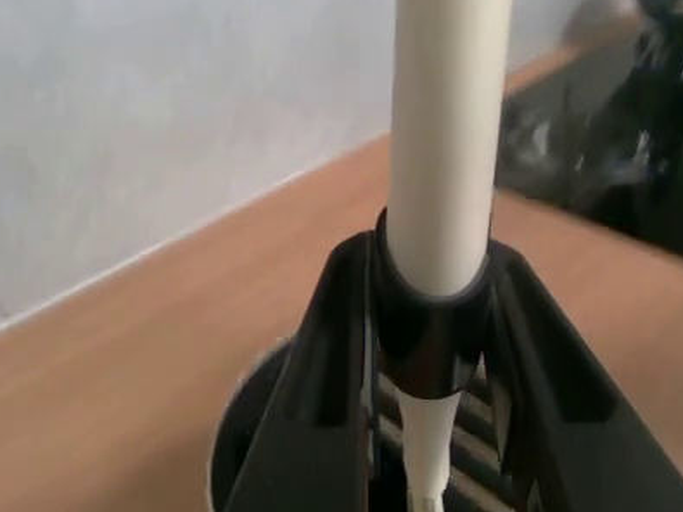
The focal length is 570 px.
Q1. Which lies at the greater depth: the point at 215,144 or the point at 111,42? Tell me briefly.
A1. I think the point at 215,144.

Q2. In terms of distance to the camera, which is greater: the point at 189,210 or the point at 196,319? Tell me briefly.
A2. The point at 189,210 is the more distant one.

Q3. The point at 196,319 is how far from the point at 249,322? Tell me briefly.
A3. Roughly 5.6 centimeters in a straight line.

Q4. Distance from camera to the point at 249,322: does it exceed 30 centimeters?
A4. Yes

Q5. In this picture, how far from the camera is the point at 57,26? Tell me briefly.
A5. Somewhere near 53.1 centimeters.

